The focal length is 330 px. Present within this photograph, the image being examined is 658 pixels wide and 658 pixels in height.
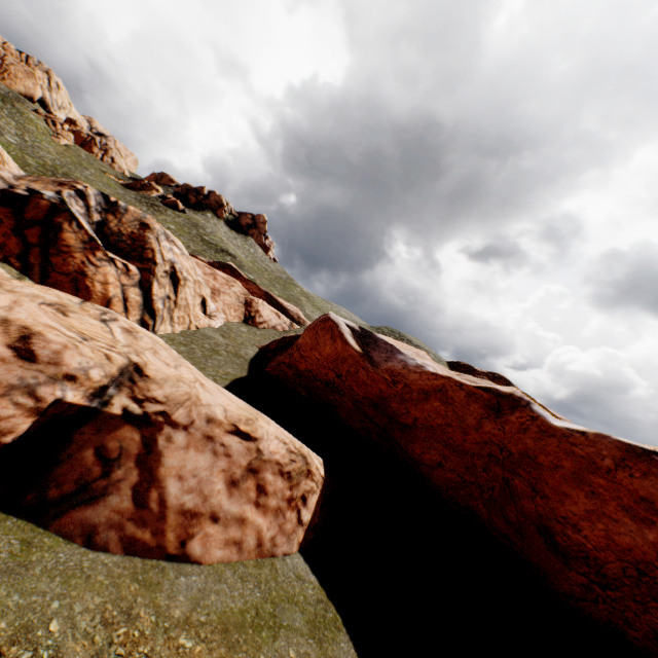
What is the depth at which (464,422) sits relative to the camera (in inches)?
613

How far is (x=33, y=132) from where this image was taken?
49656 millimetres

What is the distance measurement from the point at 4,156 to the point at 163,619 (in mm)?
31110

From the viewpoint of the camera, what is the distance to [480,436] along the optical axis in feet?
49.8

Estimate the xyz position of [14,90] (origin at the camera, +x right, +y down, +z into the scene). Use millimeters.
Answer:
(-55640, -42163, 58281)

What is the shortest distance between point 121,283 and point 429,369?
1654 centimetres

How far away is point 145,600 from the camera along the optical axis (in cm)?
693

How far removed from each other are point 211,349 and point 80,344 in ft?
41.9

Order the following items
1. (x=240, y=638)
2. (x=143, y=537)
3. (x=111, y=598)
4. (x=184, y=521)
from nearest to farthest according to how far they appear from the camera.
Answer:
(x=111, y=598) < (x=240, y=638) < (x=143, y=537) < (x=184, y=521)

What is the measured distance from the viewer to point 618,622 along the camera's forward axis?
40.9 feet

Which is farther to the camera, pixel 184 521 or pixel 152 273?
pixel 152 273

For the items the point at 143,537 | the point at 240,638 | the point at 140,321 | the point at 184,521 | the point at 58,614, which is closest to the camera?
the point at 58,614

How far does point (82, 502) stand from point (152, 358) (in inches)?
168

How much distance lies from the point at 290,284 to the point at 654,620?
5837 centimetres

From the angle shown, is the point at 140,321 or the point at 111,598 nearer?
the point at 111,598

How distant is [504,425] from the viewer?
14.4 meters

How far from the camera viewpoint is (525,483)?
1399cm

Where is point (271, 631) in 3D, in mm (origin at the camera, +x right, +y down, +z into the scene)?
(-1310, 6953, 7555)

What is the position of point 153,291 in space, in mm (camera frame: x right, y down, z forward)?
(-10032, -2148, 18828)

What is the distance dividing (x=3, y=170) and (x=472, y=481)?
27.7m

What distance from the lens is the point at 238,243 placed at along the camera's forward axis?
6769cm

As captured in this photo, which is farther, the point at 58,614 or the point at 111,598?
the point at 111,598

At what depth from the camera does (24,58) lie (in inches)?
2928
